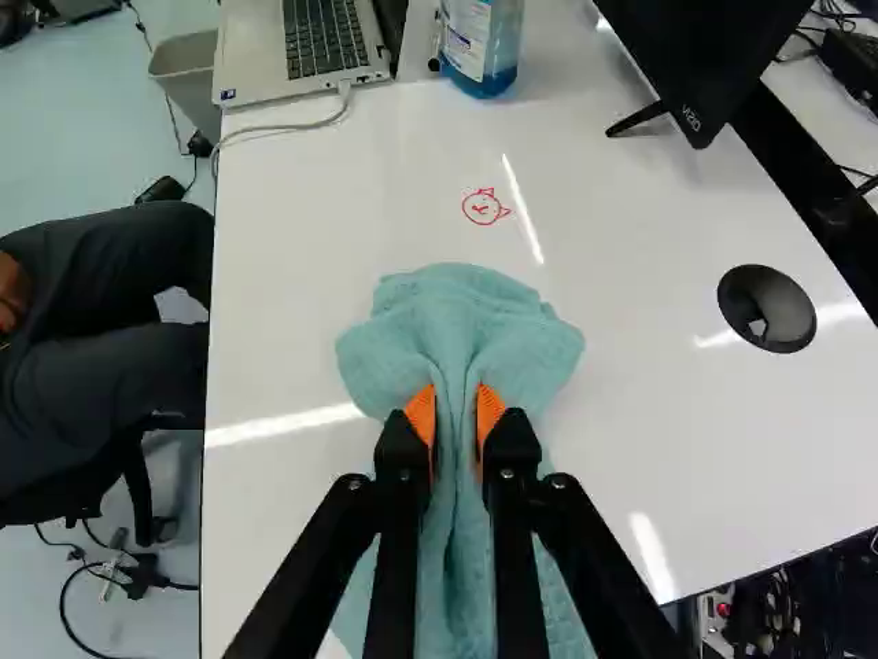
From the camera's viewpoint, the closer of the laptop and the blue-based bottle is the blue-based bottle.
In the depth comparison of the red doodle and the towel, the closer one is the towel.
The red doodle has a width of 1.5 inches.
